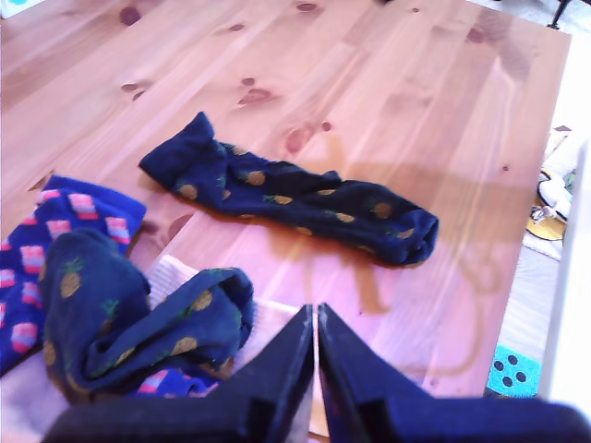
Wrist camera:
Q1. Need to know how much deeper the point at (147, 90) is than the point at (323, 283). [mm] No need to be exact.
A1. approx. 113 mm

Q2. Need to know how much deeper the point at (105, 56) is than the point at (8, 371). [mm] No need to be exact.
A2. approx. 231 mm

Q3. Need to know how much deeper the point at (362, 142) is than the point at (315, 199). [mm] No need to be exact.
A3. approx. 69 mm

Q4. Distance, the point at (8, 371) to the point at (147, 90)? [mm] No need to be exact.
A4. approx. 313 mm

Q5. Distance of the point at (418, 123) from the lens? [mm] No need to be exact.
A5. approx. 464 mm

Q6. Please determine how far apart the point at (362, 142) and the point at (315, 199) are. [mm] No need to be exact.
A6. approx. 108 mm

